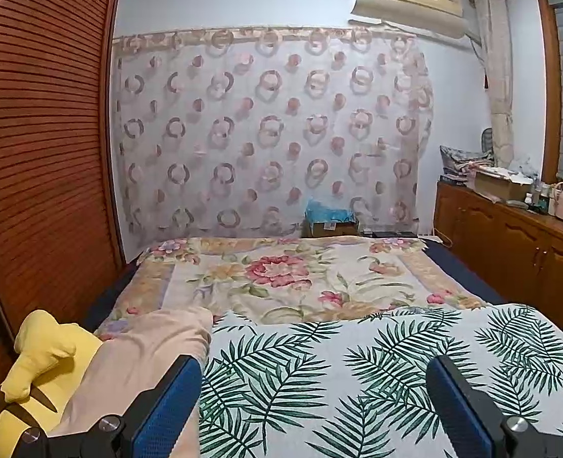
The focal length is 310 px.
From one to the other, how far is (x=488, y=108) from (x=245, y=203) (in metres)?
2.117

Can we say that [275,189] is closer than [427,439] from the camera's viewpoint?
No

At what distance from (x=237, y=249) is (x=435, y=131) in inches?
69.48

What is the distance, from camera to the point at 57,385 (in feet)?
1.326

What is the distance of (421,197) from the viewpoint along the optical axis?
7.432ft

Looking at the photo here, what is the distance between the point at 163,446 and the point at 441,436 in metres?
0.261

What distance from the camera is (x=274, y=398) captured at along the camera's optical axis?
0.939 ft

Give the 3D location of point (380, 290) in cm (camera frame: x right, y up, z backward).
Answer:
(34.7, -21.3, -105.0)

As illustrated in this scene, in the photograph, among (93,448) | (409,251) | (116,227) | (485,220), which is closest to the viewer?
(93,448)

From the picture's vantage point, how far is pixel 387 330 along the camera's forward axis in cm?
38.9

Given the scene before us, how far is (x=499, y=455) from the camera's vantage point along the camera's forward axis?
4.7 centimetres

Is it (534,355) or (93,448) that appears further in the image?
(534,355)

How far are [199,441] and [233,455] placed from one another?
3.4cm

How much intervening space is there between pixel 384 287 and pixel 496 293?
0.476m

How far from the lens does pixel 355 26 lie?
1878mm

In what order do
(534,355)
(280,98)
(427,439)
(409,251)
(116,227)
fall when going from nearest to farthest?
(427,439) < (534,355) < (116,227) < (409,251) < (280,98)

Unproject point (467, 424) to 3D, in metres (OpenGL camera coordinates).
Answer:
(0.053, -0.054, -0.065)

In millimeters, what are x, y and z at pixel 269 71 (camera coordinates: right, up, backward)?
(-106, 1076, -1945)

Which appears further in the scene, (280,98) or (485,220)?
(280,98)

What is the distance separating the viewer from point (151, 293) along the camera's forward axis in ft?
3.211

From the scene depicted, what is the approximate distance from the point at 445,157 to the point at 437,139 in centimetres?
15.2

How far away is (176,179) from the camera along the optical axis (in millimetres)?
2072

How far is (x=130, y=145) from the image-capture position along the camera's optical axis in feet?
6.478
